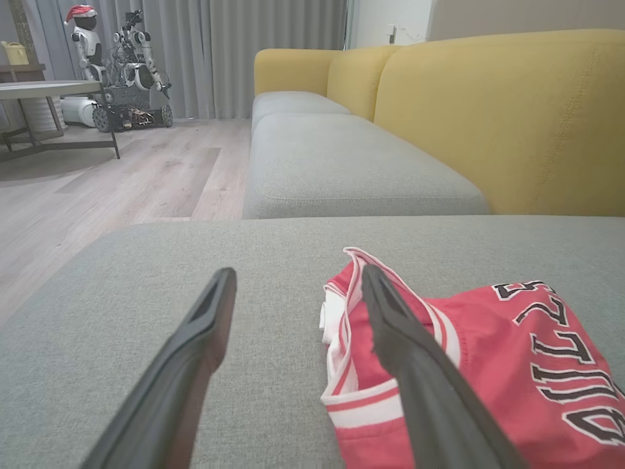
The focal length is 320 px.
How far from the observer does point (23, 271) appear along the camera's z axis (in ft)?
3.092

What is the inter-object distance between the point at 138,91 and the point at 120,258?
325.0 centimetres

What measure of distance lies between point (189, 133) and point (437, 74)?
234.1cm

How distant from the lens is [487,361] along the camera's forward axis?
0.198m

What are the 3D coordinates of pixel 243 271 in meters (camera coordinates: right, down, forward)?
(-0.077, 0.041, 0.353)

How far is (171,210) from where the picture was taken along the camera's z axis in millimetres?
1382

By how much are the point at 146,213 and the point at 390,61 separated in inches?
50.39

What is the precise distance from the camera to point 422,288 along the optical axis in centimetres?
33.2

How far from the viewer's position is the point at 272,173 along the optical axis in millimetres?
768

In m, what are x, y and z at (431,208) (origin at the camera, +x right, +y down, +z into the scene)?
(0.263, -0.056, 0.718)

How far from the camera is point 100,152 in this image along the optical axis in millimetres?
2177

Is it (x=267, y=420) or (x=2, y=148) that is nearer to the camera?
(x=267, y=420)

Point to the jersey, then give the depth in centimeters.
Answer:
(499,364), 19.6 centimeters

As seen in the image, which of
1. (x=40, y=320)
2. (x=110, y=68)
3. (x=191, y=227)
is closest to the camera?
(x=40, y=320)

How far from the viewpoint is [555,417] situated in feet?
0.580

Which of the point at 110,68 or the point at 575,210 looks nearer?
the point at 575,210

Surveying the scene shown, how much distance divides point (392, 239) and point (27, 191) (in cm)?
188.0

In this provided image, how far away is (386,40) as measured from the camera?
2.305 metres
